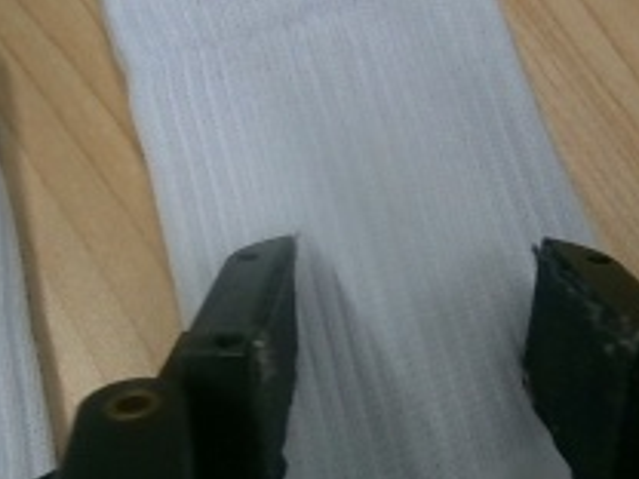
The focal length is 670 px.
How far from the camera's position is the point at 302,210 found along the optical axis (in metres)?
0.119

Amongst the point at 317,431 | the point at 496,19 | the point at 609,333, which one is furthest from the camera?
the point at 496,19

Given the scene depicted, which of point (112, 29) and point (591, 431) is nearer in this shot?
point (591, 431)

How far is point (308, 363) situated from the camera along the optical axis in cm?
11.0

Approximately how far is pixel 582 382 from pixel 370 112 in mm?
66

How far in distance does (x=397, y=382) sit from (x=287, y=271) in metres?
0.032

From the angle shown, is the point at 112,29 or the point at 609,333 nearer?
the point at 609,333

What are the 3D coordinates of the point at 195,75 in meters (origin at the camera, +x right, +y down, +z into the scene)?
(-0.023, -0.031, 0.128)

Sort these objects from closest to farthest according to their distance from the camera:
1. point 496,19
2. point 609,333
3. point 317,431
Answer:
point 609,333, point 317,431, point 496,19

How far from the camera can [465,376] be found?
4.27 inches

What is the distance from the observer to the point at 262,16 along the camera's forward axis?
0.132 meters

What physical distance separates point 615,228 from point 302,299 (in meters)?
0.057

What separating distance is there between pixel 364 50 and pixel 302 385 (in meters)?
0.064

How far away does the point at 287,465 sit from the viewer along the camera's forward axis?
104mm

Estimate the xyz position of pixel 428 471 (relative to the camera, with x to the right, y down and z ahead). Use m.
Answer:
(0.017, 0.037, 0.104)

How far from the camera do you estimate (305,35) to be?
13.0cm

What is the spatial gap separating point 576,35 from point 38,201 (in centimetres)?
10.5

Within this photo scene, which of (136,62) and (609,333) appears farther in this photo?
(136,62)

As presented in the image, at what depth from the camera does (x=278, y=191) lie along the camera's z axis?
12.0cm

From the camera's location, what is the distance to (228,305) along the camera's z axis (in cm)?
7.8

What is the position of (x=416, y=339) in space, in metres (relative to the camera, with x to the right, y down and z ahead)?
(0.016, 0.017, 0.111)

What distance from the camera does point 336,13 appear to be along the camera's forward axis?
0.131 meters

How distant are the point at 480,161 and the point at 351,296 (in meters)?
0.034
